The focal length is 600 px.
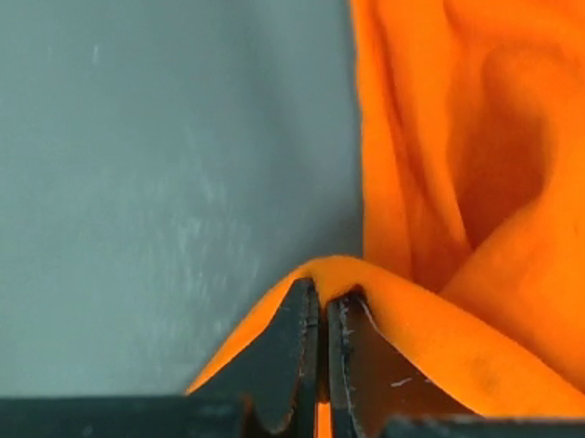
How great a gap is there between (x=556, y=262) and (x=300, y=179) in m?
0.073

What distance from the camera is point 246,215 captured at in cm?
18.2

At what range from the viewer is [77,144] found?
0.186 m

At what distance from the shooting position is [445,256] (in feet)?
0.542

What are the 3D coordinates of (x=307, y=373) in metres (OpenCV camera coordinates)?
(0.002, 0.023, 0.089)

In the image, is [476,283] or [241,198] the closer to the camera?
[476,283]

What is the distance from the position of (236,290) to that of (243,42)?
7.5 cm

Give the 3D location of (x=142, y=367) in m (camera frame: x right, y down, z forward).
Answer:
(-0.050, 0.050, 0.205)

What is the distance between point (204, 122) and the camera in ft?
0.578

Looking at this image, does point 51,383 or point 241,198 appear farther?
point 51,383

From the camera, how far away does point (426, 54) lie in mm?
152

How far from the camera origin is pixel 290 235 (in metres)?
0.181

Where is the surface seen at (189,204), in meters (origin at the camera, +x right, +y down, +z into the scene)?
(-0.031, -0.004, 0.185)

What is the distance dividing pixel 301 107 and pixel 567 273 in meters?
0.083

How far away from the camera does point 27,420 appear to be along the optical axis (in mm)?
35

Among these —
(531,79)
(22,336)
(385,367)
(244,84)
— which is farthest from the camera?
(22,336)

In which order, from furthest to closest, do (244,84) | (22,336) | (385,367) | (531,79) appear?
(22,336) > (244,84) > (531,79) > (385,367)

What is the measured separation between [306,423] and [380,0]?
117 millimetres

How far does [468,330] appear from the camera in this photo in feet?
0.479

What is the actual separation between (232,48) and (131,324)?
0.313 feet

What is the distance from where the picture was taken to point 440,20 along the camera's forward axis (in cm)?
15.1

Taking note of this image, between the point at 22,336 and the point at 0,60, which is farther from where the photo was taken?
the point at 22,336

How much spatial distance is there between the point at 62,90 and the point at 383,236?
0.343ft
